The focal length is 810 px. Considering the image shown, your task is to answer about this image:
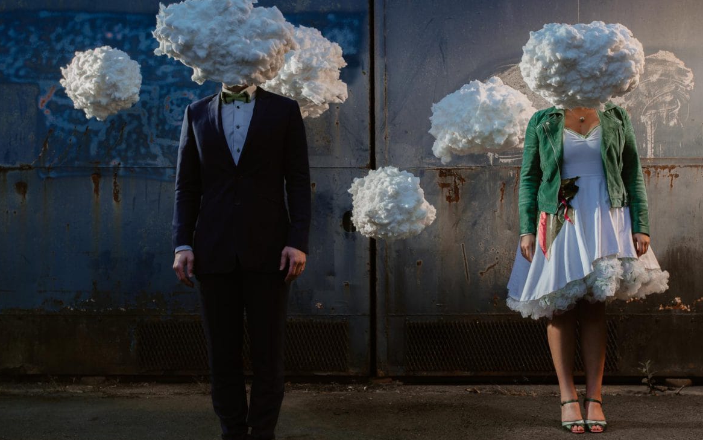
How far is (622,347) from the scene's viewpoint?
4635 millimetres

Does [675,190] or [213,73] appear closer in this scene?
[213,73]

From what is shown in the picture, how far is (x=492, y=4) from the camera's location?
462 cm

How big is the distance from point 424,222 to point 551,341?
0.93m

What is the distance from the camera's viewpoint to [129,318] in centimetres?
480

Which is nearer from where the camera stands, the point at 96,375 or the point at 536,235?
the point at 536,235

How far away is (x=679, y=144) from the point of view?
4.57 m

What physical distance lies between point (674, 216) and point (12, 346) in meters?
3.95

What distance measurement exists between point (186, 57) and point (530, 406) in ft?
8.31

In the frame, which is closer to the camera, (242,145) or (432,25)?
(242,145)

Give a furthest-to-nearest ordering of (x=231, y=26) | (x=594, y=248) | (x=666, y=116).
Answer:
(x=666, y=116), (x=594, y=248), (x=231, y=26)

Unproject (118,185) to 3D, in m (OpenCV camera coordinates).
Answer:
(-1.37, -0.20, 4.78)

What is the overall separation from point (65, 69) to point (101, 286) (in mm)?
1286

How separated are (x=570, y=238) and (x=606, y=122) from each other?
0.57 metres

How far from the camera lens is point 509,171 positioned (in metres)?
4.66

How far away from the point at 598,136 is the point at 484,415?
1498 mm

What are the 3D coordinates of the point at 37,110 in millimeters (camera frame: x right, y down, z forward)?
(-1850, -647, 4805)

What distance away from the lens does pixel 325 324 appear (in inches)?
187

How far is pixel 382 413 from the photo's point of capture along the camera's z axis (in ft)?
13.7

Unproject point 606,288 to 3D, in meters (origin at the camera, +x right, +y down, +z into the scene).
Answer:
(1.13, 0.31, 3.56)

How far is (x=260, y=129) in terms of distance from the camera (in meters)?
3.11

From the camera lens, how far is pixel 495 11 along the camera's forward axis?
461 cm

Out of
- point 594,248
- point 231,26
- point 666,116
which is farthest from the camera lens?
point 666,116
